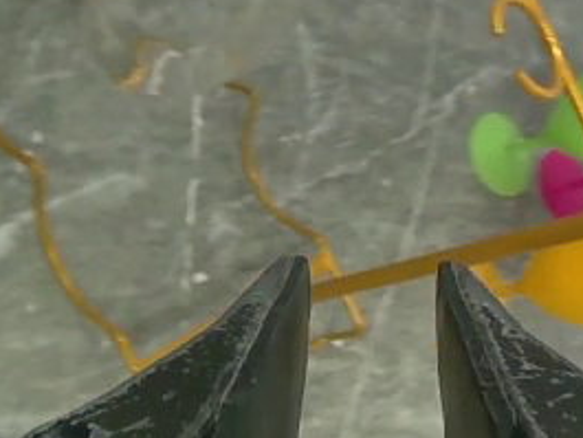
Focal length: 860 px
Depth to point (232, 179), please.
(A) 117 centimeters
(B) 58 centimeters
B
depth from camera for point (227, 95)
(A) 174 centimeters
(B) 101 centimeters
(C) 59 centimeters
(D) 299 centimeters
C
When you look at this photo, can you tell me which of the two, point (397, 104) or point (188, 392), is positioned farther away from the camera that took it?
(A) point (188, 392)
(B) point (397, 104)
B
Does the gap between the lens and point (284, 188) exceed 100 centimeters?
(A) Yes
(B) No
B
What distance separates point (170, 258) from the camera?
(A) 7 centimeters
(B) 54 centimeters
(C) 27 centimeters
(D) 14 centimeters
B
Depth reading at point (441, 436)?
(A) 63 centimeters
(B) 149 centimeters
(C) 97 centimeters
A
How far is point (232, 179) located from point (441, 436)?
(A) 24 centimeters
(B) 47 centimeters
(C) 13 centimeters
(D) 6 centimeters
A
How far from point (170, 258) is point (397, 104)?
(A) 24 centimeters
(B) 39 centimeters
A
